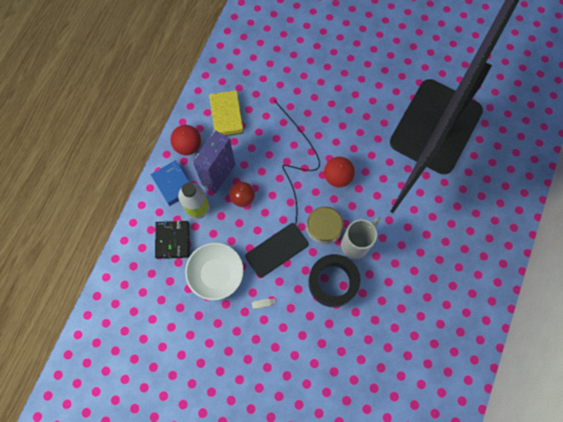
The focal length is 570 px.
When you look at this photo, can you tell me which of the two, the phone at <276, 250> or point <130, 55>, is positioned farther away from the camera that took it? Point <130, 55>
What depth does the camera see the bowl at <214, 271> at (centimetres)? A rough figure will do. Don't use digits. One hundred thirty-one centimetres
From the viewpoint of this shot, is the box at <170, 181> under 56 centimetres away? No
What's the depth of the can at <325, 225> in this frame (centimetres)? A rough figure will do. Don't use digits. One hundred thirty-one centimetres
